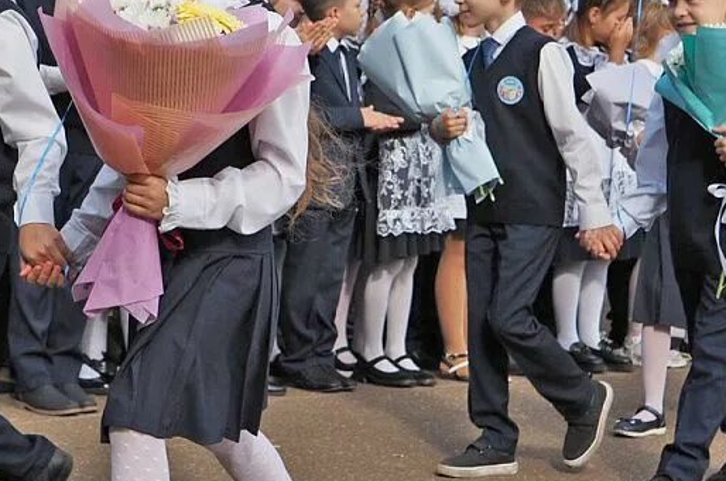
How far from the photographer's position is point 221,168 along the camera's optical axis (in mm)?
4510

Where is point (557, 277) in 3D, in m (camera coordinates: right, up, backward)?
(1.04, -0.19, -9.88)

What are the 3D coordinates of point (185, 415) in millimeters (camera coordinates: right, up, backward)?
(-424, -419, -4350)

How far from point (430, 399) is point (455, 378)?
796mm

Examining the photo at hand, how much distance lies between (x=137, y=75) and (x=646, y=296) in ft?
13.5

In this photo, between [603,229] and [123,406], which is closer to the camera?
[123,406]

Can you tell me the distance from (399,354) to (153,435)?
4.92m

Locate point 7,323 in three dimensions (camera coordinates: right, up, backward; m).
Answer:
(-1.62, -0.38, -8.24)

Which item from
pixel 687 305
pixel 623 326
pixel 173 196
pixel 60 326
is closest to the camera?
pixel 173 196

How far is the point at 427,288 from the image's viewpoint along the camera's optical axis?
386 inches

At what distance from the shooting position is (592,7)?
1001 cm

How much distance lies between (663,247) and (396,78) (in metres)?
1.49

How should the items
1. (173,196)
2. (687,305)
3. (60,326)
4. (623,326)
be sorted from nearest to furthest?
(173,196) < (687,305) < (60,326) < (623,326)

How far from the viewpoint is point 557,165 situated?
7.07 m

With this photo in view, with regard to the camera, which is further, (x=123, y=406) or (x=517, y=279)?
(x=517, y=279)

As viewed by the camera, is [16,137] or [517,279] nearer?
[16,137]

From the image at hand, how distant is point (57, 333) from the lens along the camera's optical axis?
25.9ft

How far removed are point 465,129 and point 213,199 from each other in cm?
360

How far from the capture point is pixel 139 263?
4.32m

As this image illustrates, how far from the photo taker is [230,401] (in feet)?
14.6

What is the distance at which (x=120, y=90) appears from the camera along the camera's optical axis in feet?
13.7

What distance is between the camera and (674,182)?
6.58 m

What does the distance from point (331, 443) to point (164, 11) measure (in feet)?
11.1
